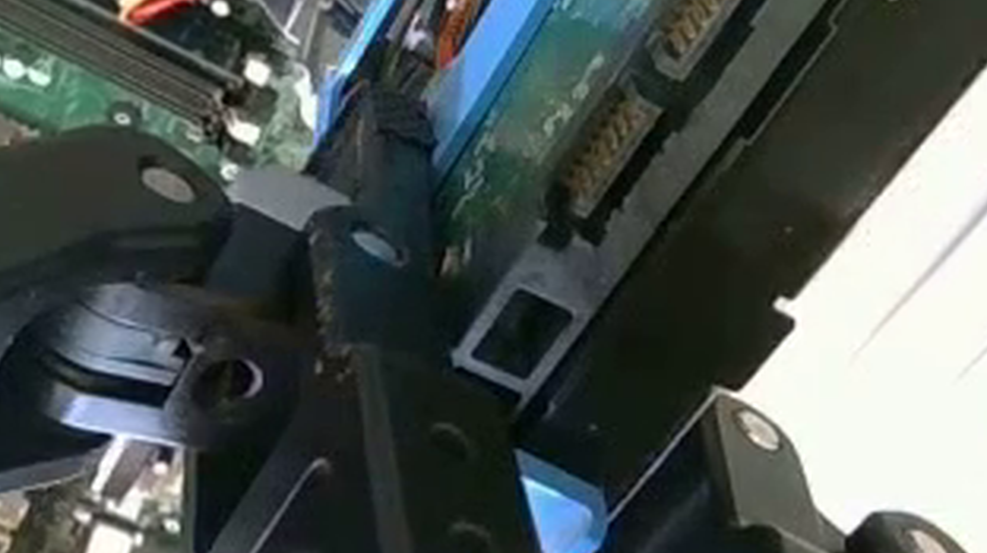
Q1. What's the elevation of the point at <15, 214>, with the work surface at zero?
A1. It's 12.1 inches up.

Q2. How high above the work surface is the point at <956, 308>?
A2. Its height is 0.0 inches.

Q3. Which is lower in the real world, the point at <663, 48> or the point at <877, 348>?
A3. It's the point at <877, 348>.

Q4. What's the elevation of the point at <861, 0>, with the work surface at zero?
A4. Its height is 11.6 inches.

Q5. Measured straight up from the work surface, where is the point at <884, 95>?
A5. Its height is 11.6 inches.

